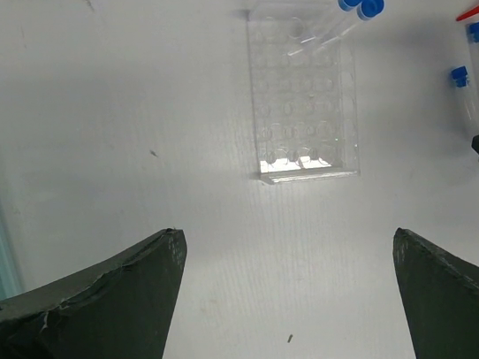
Determine whether the gripper lies to the right or left of the blue cap near <477, 28> in image coordinates. left
Looking at this image, if the gripper moves 5 in forward, will the fingertips travel beyond the blue cap near <477, 28>? (Y/N) N
